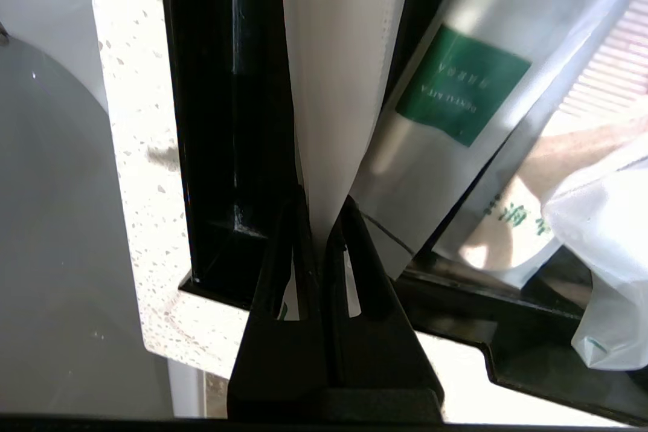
(1) Next, the distance between the white plastic bag and the drawer. Report lengths in cm.
Solution: About 13.8 cm.
(2) Is the breadth of the green label smaller than 1.1 cm? Answer yes or no.
Solution: No.
(3) Tell me the distance from the camera to the drawer. Report lengths in cm.
Solution: About 15.8 cm.
